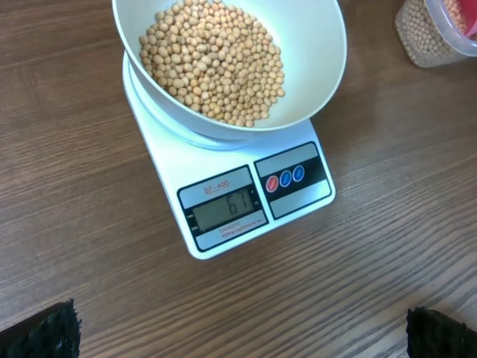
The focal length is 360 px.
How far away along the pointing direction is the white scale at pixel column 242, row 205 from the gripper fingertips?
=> 203 mm
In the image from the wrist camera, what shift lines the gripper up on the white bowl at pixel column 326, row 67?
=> 58 mm right / 42 mm up
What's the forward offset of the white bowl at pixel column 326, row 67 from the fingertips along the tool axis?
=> 224 mm
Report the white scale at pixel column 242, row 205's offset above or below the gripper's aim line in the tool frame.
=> 69 mm down
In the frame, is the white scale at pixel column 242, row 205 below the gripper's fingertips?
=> no
